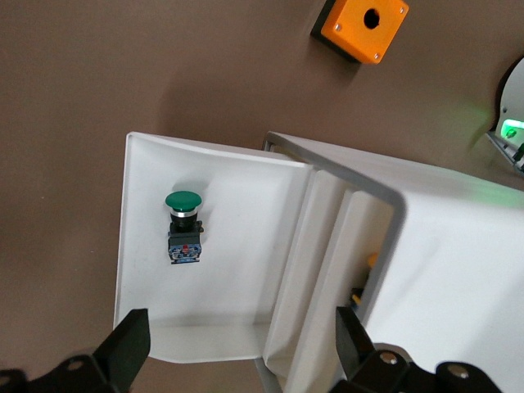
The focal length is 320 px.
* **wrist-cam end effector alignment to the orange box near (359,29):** 12.5 cm to the right; 23.2 cm up
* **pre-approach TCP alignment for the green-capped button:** 7.8 cm to the left; 3.5 cm up
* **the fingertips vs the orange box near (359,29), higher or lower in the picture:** lower
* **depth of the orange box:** 36.9 cm
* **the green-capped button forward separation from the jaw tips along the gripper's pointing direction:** 19.0 cm
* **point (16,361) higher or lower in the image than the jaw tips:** lower
